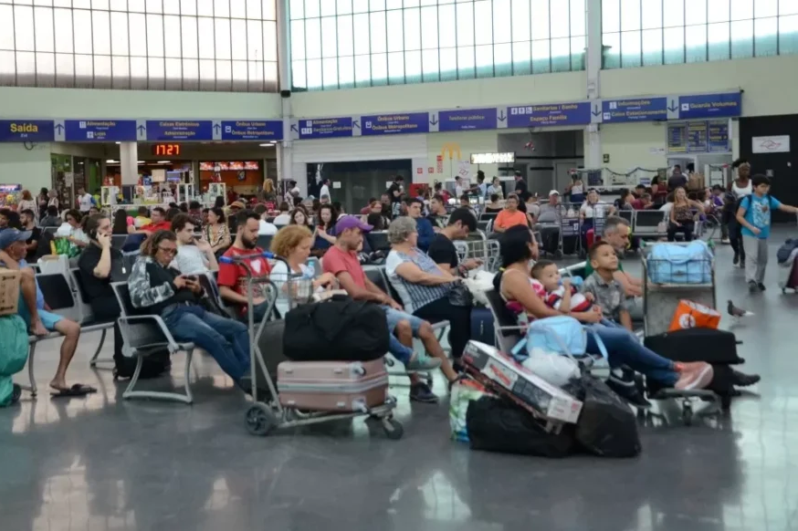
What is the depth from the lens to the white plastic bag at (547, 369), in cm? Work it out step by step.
Opposite edges: (529, 352), (578, 377)
True size parallel to the image plane ≈ 32.0 cm
Size in pixels = sqrt((578 - 529)^2 + (377 - 352)^2) = 55 px
Focal length ≈ 1010 px
Depth = focal length * true size / size in pixels = 1010 * 32.0 / 55 = 587.6 cm
